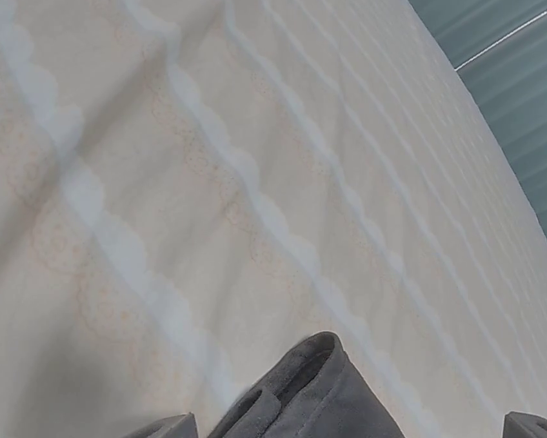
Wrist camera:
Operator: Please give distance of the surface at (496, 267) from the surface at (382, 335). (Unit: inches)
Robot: That's roughly 12.4 inches.
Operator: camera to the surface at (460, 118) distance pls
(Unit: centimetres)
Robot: It's about 65.0 centimetres away.
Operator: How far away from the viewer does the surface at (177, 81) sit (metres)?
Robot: Maybe 0.174 metres.
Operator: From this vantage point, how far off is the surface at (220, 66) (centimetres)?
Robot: It's 20.1 centimetres away.
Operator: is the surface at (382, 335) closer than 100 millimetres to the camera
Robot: no
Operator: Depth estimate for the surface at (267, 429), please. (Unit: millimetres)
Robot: It's roughly 108 millimetres from the lens.
